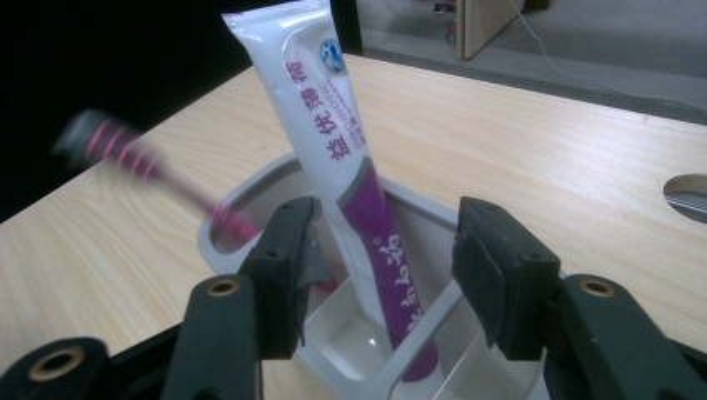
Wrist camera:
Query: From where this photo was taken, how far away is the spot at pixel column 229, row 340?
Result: Estimated at 0.053 meters.
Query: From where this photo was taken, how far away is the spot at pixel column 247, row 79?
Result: Estimated at 0.513 meters.
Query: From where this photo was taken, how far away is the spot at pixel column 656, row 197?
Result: Estimated at 0.258 meters.
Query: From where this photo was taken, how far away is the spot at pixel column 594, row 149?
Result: Estimated at 0.301 meters.
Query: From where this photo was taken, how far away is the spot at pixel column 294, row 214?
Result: Estimated at 0.093 meters.
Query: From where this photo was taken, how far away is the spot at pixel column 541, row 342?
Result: Estimated at 0.072 meters.
